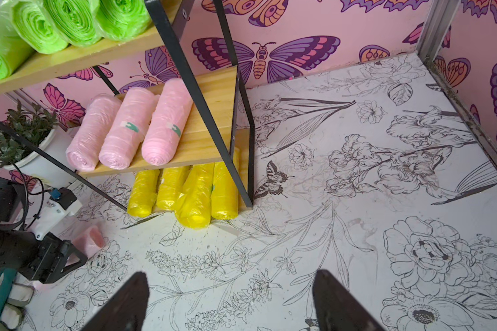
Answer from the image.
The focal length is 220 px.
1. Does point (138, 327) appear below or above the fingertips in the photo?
below
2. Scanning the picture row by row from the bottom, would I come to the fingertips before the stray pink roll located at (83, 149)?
yes
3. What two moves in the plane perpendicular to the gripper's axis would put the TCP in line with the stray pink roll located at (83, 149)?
left 238 mm, down 64 mm
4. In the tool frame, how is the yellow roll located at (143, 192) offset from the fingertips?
left 191 mm, down 195 mm, forward 340 mm
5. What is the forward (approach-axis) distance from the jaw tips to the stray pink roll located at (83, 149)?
263 mm
